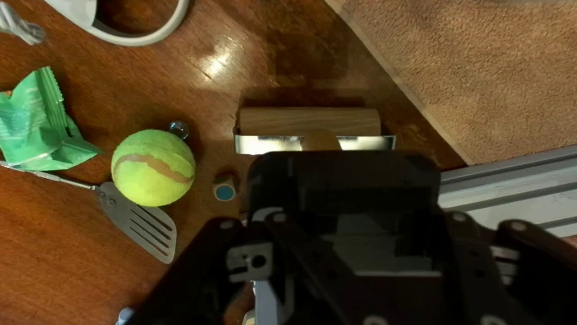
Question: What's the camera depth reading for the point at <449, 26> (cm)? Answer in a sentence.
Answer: Relative to the camera, the point at <449, 26> sits at a depth of 27.3 centimeters.

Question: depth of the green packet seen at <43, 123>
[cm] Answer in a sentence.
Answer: The green packet seen at <43, 123> lies at roughly 24.8 centimeters from the camera.

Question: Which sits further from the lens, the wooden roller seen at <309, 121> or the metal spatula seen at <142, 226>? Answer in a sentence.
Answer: Comparing how far the metal spatula seen at <142, 226> and the wooden roller seen at <309, 121> are from the camera, the farther is the metal spatula.

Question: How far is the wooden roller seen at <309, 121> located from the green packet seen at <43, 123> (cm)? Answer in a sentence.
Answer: The estimated distance from the green packet seen at <43, 123> to the wooden roller seen at <309, 121> is 20.0 centimeters.

